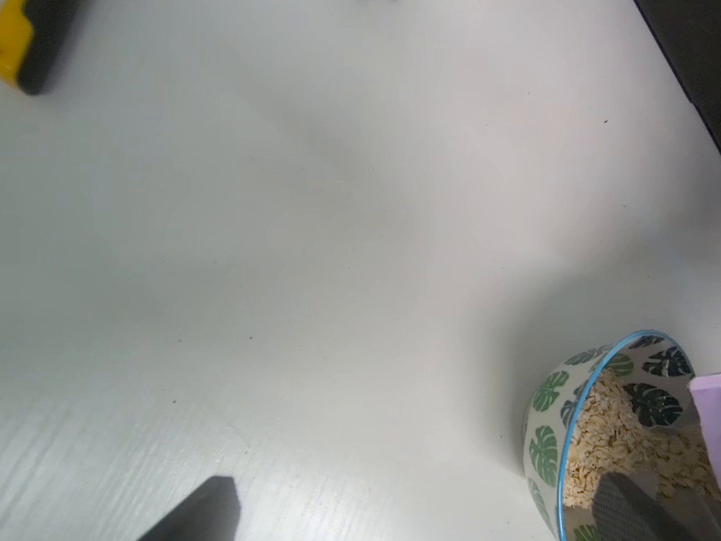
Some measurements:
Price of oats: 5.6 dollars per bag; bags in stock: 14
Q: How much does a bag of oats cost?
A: 5.6 dollars
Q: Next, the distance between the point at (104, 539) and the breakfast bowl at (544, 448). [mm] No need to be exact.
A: Approx. 174 mm.
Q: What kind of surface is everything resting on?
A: Everything is on a smooth, plain white surface with a few tiny dark specks.
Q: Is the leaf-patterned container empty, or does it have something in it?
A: It has something in it: a heap of pale, oat-like flakes.
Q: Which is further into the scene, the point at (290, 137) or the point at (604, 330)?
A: The point at (604, 330).
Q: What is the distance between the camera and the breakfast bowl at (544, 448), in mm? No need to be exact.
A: Approx. 165 mm.
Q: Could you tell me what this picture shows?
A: It shows a mostly bare white surface with a leaf-patterned bowl of oat-like flakes at the lower right, a lilac object beside it, a yellow and black object at the upper left, a black object at the upper right, and dark gripper tips along the bottom edge.
